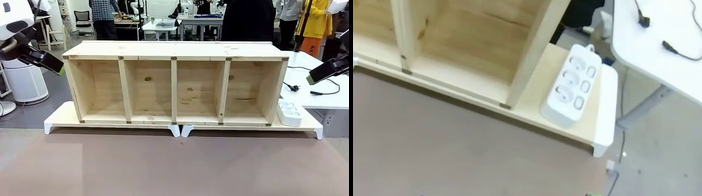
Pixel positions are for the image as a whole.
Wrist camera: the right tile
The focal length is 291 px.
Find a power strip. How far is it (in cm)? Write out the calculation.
Position in the image: (572, 85)
Endpoints: (557, 76), (590, 93)
Span in the image = sqrt((590 - 557)^2 + (93 - 76)^2) = 37 px
Real span ≈ 7.0 cm
Distance from the camera = focal length * real span / span in the image = 291 * 7.0 / 37 = 55.1 cm
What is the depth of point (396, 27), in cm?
39.8
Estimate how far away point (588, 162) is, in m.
0.57
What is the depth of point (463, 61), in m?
0.53
